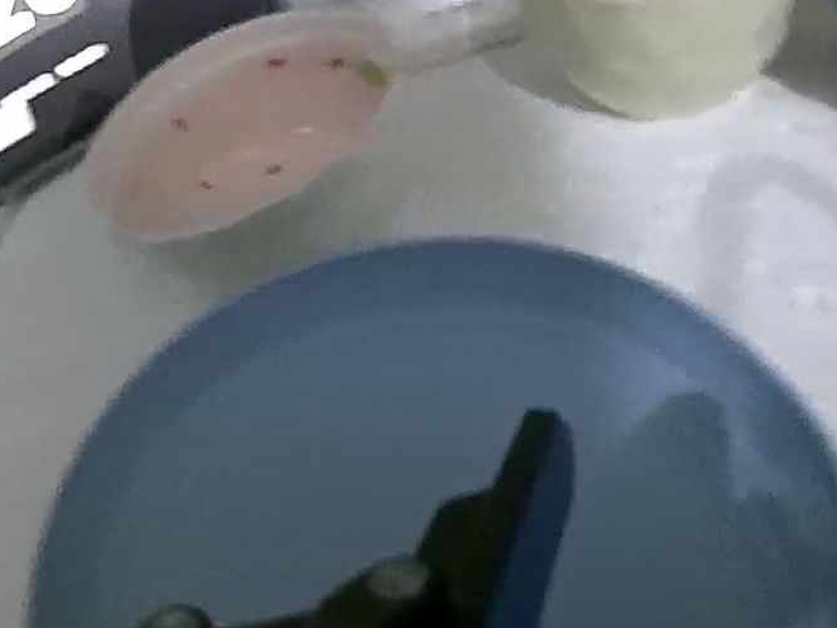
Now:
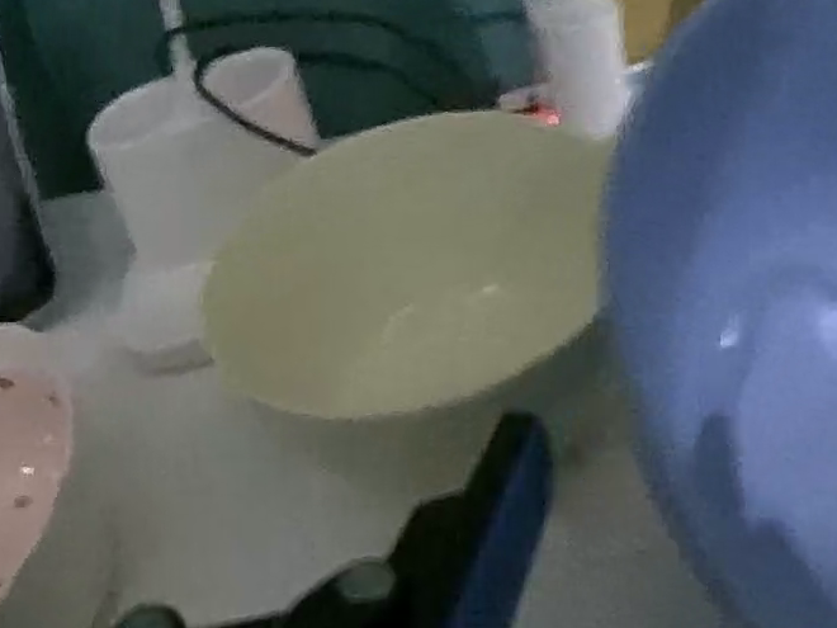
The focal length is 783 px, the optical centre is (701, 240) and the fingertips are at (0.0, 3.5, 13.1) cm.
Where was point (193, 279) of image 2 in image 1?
[420, 7]
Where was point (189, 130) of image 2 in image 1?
out of view
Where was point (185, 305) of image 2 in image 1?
[417, 23]
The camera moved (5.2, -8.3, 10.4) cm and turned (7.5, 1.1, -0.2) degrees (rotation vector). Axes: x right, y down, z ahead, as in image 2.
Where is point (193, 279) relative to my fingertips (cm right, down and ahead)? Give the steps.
Match in image 1: (420, 7)
Lens distortion: too large to triangulate
Estimated depth ≈ 25.4 cm
Right of the camera ≈ -19.5 cm
Down from the camera ≈ 1.5 cm
Offset = (right, down, depth) - fingertips = (-19.5, 1.5, 25.4) - (0.0, 3.5, 13.1) = (-19.5, -2.0, 12.3) cm
Between the fingers? no
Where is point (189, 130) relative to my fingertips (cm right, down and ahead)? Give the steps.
Match in image 1: out of view, so can't triangulate
Estimated depth ≈ 23.5 cm
Right of the camera ≈ -18.4 cm
Down from the camera ≈ -4.0 cm
Offset = (right, down, depth) - fingertips = (-18.4, -4.0, 23.5) - (0.0, 3.5, 13.1) = (-18.4, -7.5, 10.4) cm
Between the fingers? no
